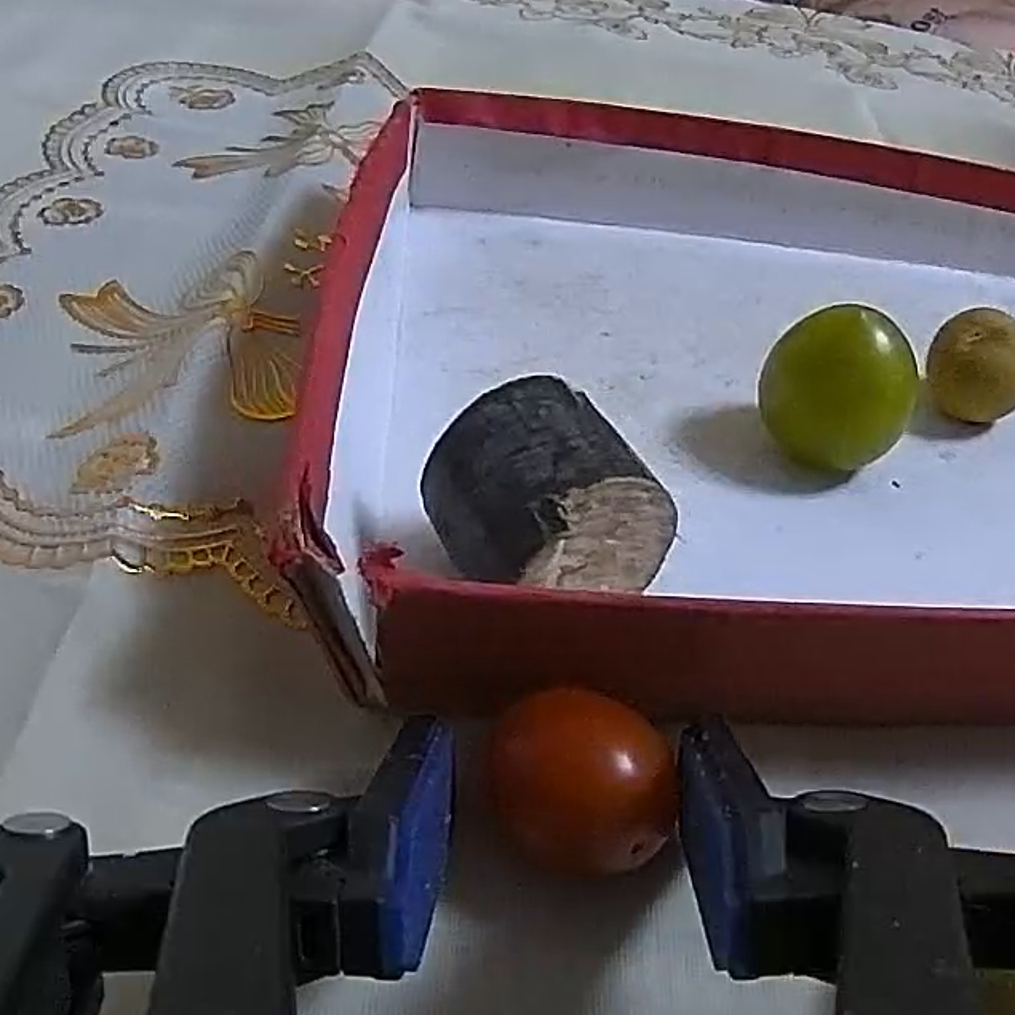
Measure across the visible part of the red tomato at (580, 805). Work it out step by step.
Real size ≈ 2.4 cm
Edge pixels: (580, 689), (580, 878)
Size in pixels = 878 − 689 = 189 px
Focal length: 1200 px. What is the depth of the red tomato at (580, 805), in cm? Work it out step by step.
Distance = focal length × real size ÷ size in pixels = 1200 × 2.4 ÷ 189 = 15.2 cm
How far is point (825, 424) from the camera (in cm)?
23.8
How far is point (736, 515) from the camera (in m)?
0.234
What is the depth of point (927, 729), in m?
0.190
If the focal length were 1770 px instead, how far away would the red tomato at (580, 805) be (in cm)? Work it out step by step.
Distance = focal length × real size ÷ size in pixels = 1770 × 2.4 ÷ 189 = 22.5 cm
